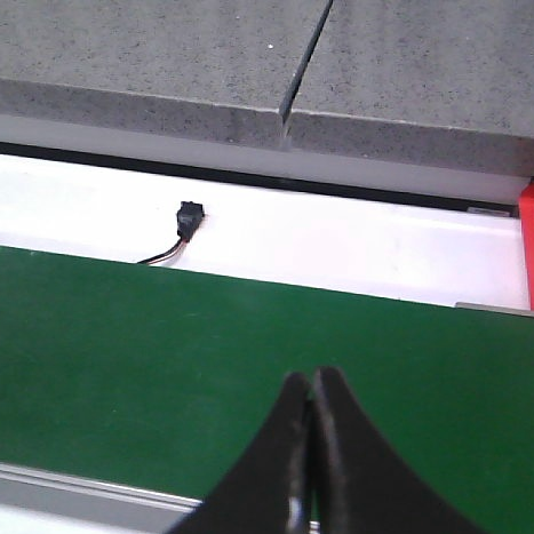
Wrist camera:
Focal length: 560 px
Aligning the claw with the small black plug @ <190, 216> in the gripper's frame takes 0.114 metres left and 0.072 metres down.
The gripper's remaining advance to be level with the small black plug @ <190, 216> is 0.401 metres.
